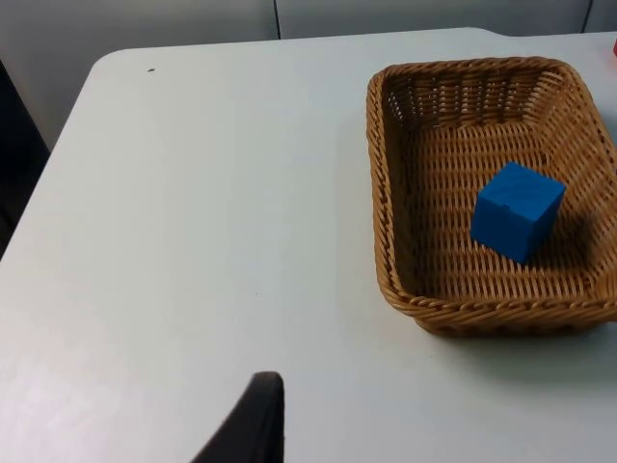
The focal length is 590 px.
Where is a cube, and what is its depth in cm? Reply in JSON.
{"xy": [516, 211], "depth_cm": 45.9}
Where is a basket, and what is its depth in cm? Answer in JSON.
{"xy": [386, 193], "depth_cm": 48.3}
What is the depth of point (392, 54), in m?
0.744
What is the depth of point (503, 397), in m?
0.428
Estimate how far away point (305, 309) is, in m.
0.495
